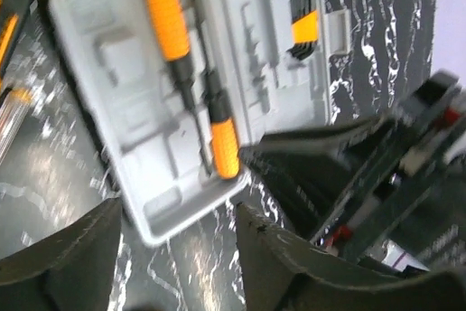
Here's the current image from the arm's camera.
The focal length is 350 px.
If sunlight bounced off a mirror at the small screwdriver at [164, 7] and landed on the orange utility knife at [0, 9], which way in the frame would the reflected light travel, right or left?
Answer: Left.
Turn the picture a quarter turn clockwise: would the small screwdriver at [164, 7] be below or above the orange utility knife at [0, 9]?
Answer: Below.
